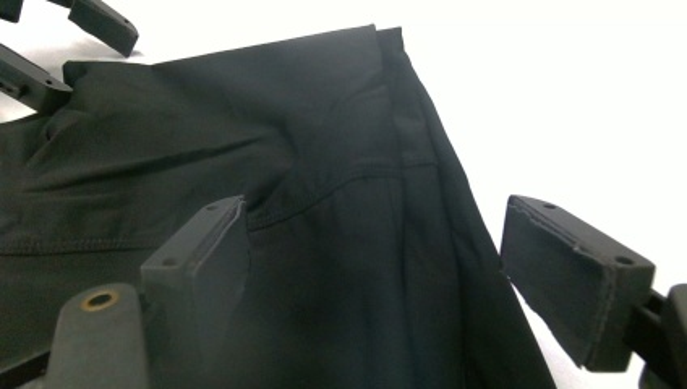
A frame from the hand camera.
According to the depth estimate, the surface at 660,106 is 0.175 m from the camera.
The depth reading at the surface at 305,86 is 0.201 m.
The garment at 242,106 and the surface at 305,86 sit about 0.037 m from each other.
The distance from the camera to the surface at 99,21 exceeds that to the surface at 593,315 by 0.168 m.
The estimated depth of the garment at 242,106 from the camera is 0.198 m.
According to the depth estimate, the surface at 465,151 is 0.172 m from the camera.
